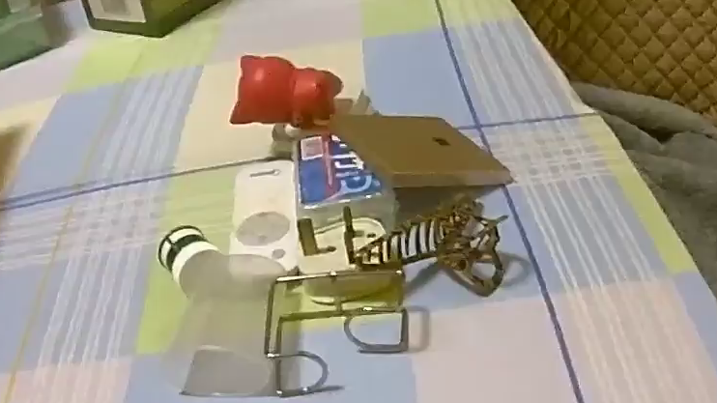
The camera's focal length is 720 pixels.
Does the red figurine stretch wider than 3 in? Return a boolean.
false
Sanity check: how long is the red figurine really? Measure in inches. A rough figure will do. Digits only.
3
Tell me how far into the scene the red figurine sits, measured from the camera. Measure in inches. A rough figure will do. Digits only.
18
